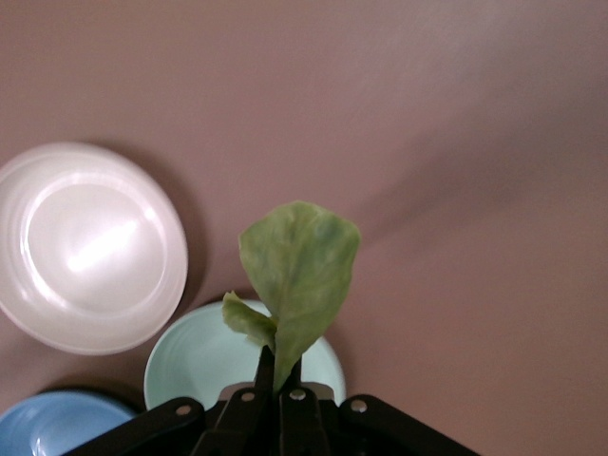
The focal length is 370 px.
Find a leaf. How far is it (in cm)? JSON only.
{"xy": [245, 320], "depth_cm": 15.5}
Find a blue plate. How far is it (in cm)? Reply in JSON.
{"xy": [49, 423], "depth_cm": 38.6}
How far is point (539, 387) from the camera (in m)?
0.371
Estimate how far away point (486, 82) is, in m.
0.312
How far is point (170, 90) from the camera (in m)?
0.322
